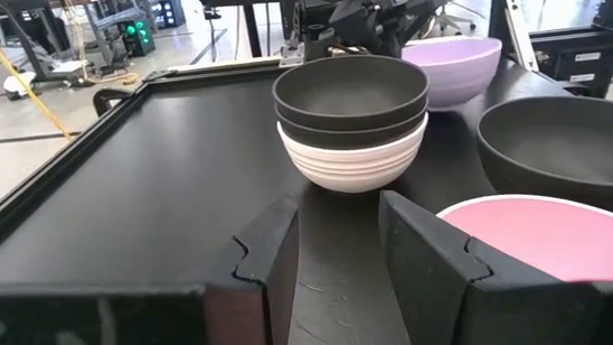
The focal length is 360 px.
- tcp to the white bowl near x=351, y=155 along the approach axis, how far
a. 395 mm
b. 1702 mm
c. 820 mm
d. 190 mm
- d
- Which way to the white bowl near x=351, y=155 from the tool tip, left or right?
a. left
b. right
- b
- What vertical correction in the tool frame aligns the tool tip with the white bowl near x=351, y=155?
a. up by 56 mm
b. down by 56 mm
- b
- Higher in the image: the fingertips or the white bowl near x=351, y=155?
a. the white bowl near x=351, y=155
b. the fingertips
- a
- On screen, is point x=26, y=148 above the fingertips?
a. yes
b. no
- a
